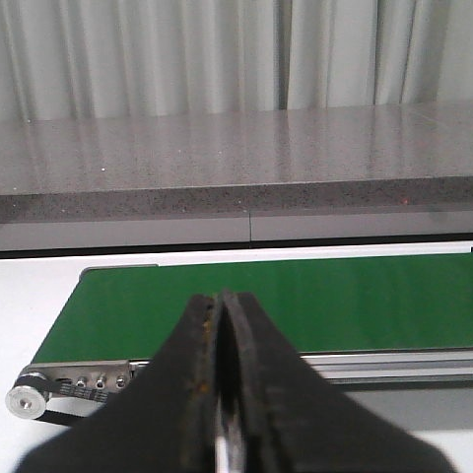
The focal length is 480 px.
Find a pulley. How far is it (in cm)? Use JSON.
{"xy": [25, 398], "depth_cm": 32.9}
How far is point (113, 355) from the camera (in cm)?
35.7
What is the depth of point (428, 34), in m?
1.122
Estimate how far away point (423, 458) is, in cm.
5.8
